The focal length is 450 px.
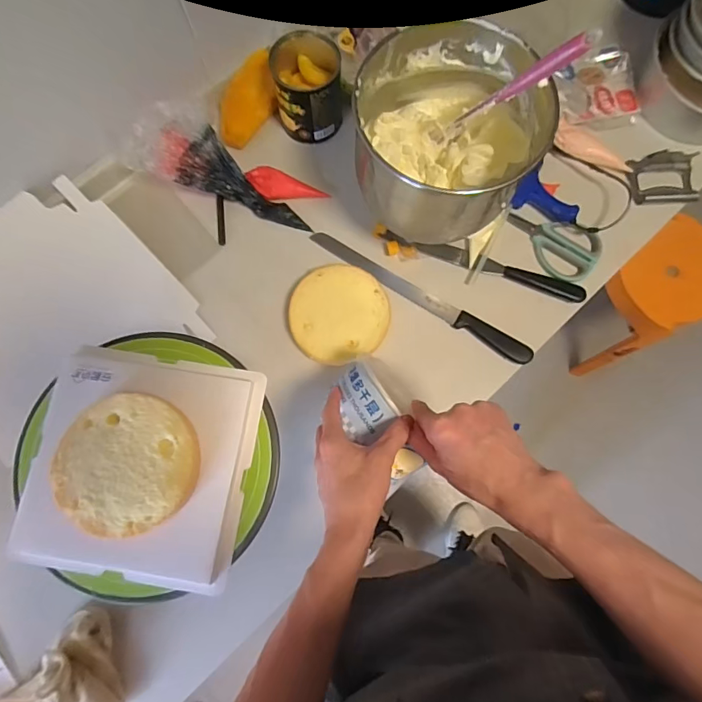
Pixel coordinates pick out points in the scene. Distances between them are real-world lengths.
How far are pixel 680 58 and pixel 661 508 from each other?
1364 mm

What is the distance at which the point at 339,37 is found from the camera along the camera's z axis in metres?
0.753

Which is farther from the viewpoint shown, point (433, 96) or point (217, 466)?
point (433, 96)

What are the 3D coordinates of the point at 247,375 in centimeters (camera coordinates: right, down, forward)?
(-11.9, 2.8, 52.0)

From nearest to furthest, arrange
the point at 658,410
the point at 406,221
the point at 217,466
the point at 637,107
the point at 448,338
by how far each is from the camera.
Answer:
the point at 217,466
the point at 406,221
the point at 448,338
the point at 637,107
the point at 658,410

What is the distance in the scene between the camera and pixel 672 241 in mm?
1108

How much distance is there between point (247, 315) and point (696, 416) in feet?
4.985

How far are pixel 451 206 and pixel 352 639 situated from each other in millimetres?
489

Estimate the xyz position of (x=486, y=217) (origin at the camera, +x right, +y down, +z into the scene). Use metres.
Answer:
(0.177, -0.174, 0.591)

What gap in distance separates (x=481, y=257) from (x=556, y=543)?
1.474 ft

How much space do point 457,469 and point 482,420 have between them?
0.166ft

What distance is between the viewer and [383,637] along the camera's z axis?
1.391 feet

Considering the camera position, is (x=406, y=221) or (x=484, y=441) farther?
(x=406, y=221)

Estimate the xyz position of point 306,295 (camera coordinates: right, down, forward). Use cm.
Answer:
(-6.5, -8.1, 66.5)

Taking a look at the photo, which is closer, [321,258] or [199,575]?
[199,575]

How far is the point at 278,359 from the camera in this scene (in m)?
0.685

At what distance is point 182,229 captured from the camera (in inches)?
27.37

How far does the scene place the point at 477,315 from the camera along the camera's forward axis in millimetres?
687

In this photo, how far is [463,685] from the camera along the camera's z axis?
293 mm

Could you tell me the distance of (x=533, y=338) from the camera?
0.669m

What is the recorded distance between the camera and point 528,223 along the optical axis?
70.0 centimetres

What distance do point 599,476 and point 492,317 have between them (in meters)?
1.150

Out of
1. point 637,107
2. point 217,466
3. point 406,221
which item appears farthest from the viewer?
point 637,107
